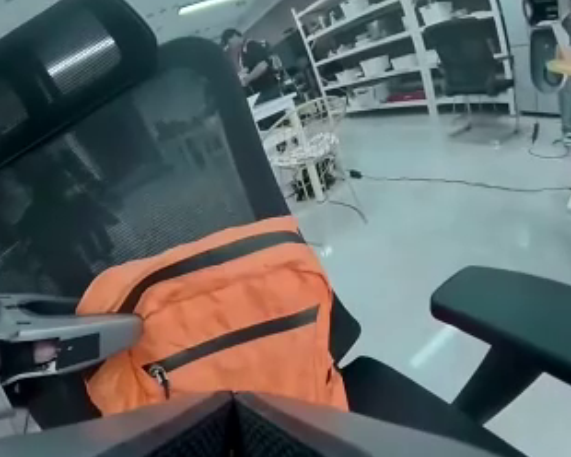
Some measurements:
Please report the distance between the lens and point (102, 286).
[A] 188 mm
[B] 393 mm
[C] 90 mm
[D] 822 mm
A
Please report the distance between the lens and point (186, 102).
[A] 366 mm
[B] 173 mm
A
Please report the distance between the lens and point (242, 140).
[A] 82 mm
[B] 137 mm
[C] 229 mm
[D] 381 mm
D
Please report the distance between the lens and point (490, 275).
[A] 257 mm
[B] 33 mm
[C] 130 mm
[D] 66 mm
A
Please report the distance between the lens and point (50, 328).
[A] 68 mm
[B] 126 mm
B
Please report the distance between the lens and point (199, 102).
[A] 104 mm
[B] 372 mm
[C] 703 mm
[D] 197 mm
B
